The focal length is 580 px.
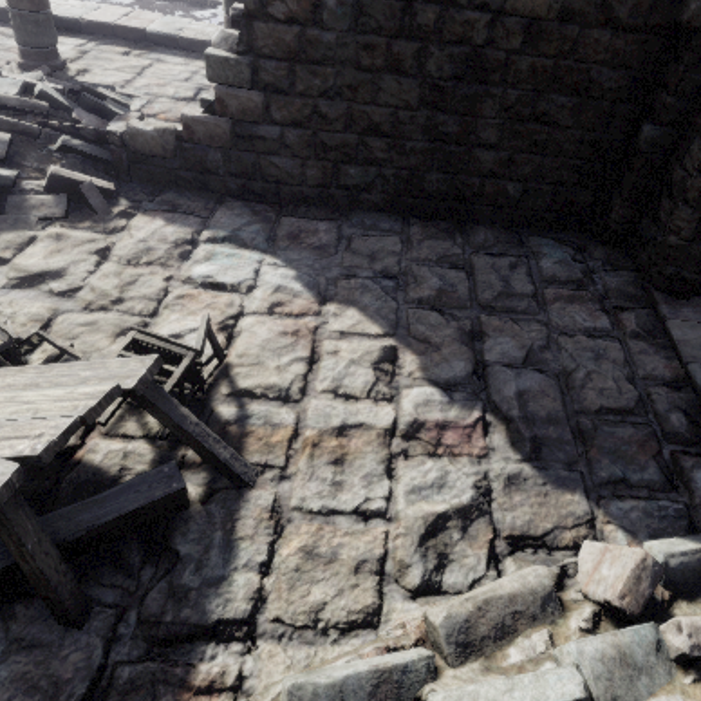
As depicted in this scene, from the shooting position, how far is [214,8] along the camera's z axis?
15.2 m

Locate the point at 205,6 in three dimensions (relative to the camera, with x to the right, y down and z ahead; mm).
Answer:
(-3933, -9416, 15177)

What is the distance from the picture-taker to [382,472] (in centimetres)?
503

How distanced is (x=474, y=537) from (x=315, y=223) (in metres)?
4.56

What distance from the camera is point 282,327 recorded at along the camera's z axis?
6.20 m

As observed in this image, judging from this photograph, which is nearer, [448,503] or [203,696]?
[203,696]

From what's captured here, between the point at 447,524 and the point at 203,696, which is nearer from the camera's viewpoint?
the point at 203,696

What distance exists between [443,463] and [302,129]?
4536mm

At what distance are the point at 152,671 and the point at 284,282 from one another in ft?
12.6

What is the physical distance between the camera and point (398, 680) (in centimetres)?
366

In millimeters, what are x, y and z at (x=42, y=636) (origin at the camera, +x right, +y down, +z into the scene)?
(-1852, 1712, 4145)

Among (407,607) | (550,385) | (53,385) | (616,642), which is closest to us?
(616,642)

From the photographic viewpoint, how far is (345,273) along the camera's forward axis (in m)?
6.91

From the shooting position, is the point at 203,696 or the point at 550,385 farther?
the point at 550,385

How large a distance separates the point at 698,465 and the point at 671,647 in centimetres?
203

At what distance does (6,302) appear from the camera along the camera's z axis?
20.2 feet

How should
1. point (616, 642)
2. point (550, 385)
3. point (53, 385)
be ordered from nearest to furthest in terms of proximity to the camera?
point (616, 642)
point (53, 385)
point (550, 385)

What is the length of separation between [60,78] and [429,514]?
9689 millimetres

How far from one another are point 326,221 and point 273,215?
694mm

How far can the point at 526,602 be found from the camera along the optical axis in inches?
159

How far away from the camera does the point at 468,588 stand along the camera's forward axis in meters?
4.39

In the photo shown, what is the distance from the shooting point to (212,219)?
7512 mm

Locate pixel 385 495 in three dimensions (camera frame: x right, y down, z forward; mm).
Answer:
(320, 1136, 4888)
